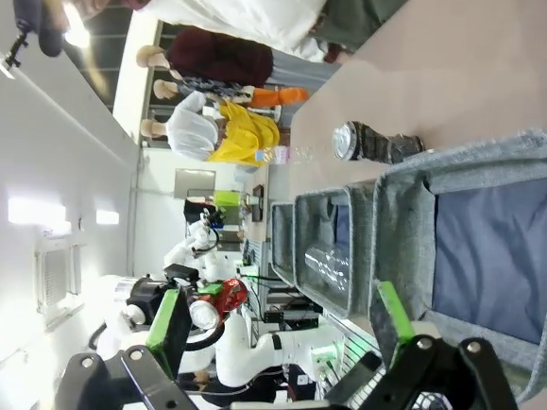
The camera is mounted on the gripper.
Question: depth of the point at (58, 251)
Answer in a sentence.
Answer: Relative to the camera, the point at (58, 251) sits at a depth of 268.5 centimeters.

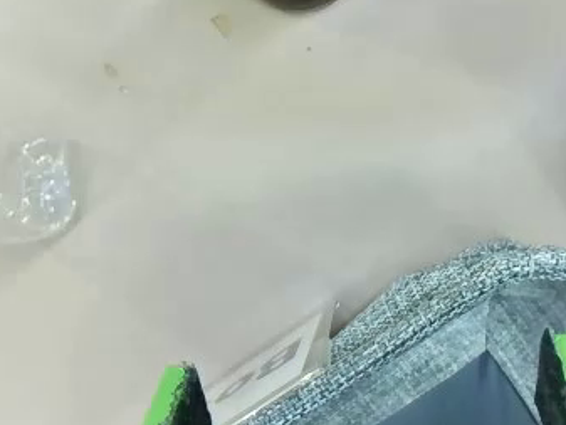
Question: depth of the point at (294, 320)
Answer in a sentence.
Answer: Relative to the camera, the point at (294, 320) sits at a depth of 25.1 centimeters.

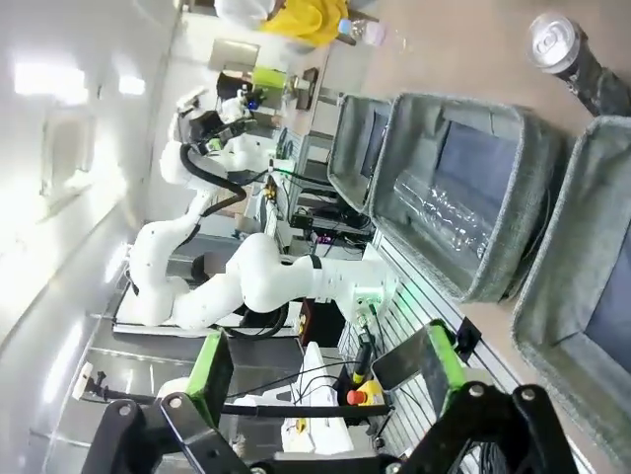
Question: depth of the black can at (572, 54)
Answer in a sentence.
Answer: Relative to the camera, the black can at (572, 54) sits at a depth of 19.5 centimeters.

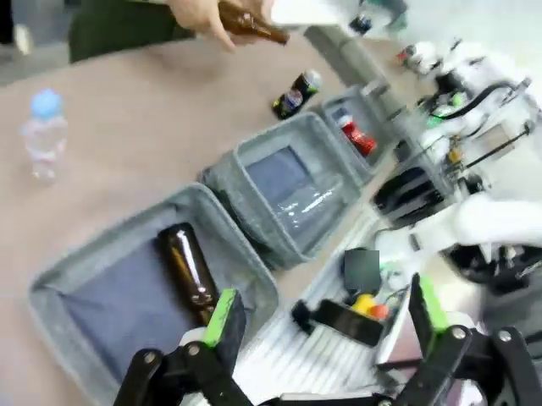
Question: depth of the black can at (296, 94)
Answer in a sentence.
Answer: Relative to the camera, the black can at (296, 94) sits at a depth of 65.8 centimeters.

